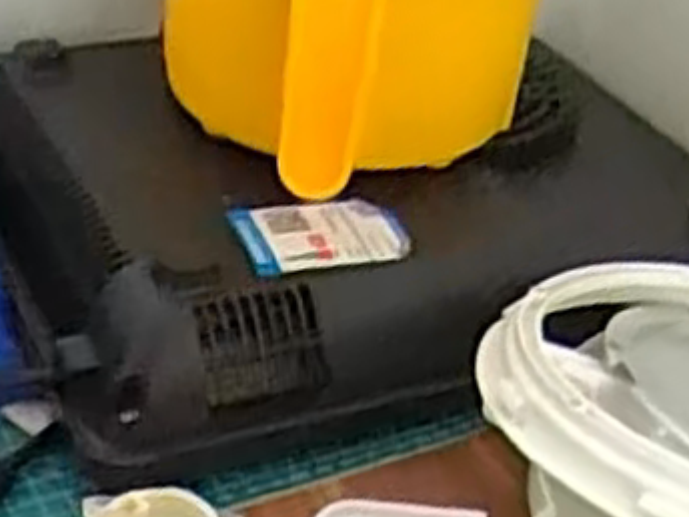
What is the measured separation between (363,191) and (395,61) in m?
0.06

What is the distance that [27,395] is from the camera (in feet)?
1.75

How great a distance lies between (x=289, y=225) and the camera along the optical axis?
0.57 metres

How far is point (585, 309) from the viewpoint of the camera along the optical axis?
55.5 cm

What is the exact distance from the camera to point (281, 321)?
54.4cm

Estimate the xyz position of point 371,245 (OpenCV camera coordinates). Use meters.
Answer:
(0.011, -0.005, 0.565)

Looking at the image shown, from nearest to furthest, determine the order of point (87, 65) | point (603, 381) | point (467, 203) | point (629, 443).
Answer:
point (629, 443) < point (603, 381) < point (467, 203) < point (87, 65)

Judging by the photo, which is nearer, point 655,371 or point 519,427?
point 519,427

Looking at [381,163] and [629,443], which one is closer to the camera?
[629,443]

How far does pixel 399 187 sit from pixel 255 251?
0.244 feet

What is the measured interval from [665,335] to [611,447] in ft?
0.42

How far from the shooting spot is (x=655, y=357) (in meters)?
0.54

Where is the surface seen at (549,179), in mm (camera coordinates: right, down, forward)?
(91, -35, 642)

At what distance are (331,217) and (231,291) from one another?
0.06 metres

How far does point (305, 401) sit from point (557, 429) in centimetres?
13.3

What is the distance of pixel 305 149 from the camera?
54.2 centimetres

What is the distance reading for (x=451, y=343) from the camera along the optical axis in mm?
561

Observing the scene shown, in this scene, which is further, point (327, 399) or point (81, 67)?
point (81, 67)

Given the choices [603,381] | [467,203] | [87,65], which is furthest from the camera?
[87,65]

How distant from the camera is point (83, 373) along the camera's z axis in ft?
1.72

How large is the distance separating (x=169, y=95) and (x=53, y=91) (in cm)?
6.0

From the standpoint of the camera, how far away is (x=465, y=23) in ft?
1.88

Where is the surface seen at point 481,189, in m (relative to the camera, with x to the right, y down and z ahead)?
(0.059, -0.030, 0.621)
